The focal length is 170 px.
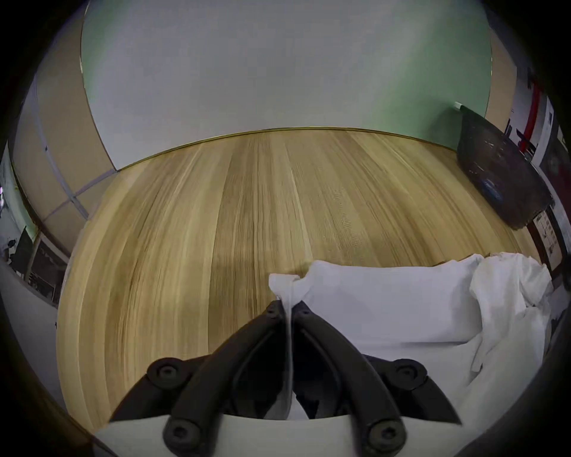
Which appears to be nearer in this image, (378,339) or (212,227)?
(378,339)

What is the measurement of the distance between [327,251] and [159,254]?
0.572ft

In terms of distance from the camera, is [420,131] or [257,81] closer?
[257,81]

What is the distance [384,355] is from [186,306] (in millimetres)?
166

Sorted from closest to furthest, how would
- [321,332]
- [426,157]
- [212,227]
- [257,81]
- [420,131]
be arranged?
[321,332] → [212,227] → [257,81] → [426,157] → [420,131]

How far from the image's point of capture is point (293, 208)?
0.182m

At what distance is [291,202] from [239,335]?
0.146 m

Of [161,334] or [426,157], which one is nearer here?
[161,334]

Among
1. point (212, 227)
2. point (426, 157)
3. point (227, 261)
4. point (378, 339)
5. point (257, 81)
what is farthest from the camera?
point (426, 157)

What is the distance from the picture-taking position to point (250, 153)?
26.1 centimetres

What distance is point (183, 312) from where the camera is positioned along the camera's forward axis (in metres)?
0.116

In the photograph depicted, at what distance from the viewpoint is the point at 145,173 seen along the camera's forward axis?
0.870ft

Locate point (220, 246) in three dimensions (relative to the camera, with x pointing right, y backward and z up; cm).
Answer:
(-6.3, -15.6, -1.6)

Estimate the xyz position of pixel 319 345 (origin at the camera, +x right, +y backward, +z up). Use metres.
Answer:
(0.015, -0.062, -0.051)

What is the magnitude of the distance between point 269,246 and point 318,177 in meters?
0.118

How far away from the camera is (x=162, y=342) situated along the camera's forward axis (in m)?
0.097

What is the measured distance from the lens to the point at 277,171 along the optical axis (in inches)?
8.85

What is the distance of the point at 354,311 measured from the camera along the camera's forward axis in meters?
0.116

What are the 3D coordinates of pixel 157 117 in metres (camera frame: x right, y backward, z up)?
(-0.277, -0.242, 0.240)

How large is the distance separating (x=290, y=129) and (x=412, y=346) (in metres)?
0.391

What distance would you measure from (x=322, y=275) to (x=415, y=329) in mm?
98

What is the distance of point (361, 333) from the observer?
106 millimetres

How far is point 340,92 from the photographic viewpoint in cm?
25.6
